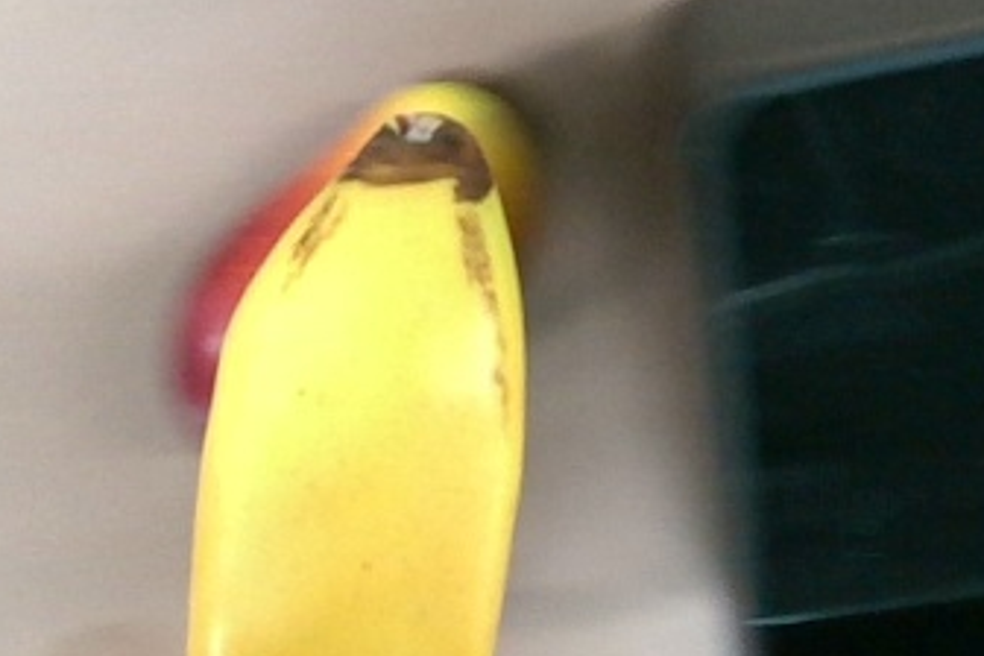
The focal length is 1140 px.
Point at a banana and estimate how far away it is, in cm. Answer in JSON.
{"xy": [364, 431], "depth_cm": 12.6}
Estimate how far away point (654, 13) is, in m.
0.295
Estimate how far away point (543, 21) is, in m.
0.297
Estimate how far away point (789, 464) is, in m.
0.365
